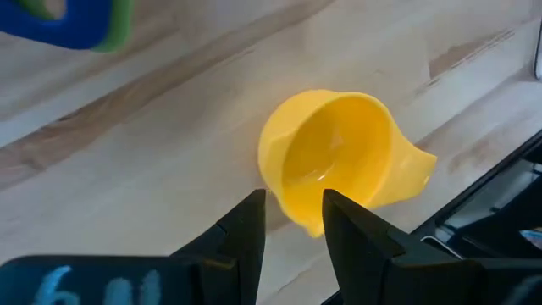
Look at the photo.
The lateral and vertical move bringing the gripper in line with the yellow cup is 3 cm to the right and 0 cm up.
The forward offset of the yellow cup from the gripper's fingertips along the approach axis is 7 cm.
